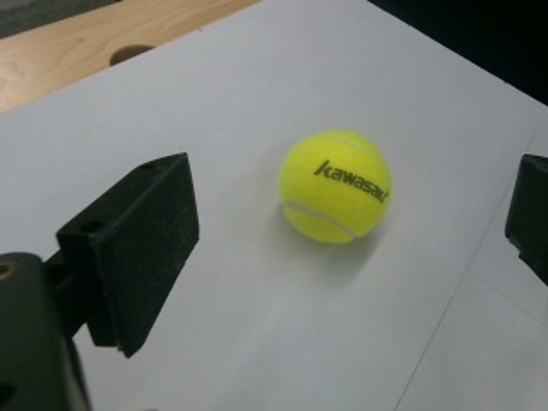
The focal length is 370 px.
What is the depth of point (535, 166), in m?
0.090
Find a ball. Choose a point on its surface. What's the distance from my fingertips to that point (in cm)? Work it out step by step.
Where the fingertips would meet: pixel (344, 189), depth ≈ 10.8 cm
Ball: pixel (334, 185), depth ≈ 19.2 cm
Forward = object depth - fingertip depth = 19.2 - 10.8 = 8.4 cm
Right of the fingertips ≈ -0.1 cm
Down from the fingertips ≈ -0.6 cm
Distance = √(forward² + right² + down²) = √(8.4² + (-0.1)² + (-0.6)²) = 8.4 cm
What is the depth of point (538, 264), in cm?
9.0
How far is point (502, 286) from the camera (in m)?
0.250
